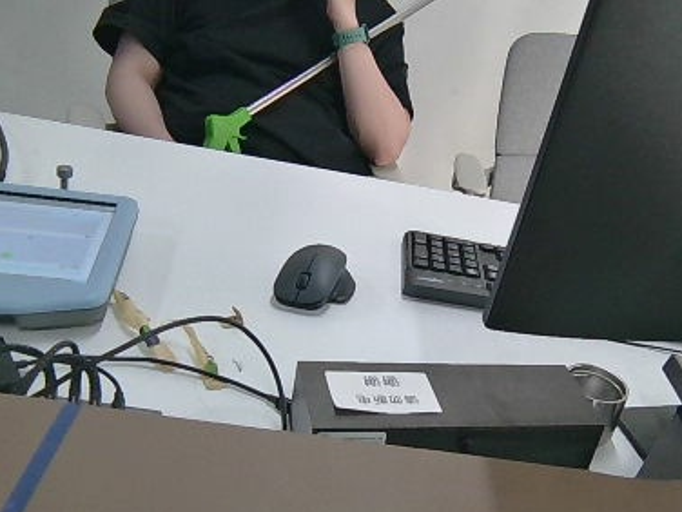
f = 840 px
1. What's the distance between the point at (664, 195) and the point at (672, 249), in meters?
0.047 meters
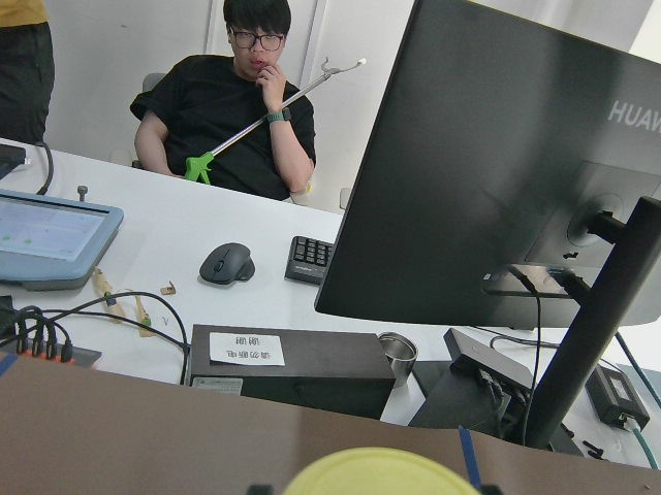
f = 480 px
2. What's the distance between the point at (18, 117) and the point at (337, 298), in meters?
1.252 meters
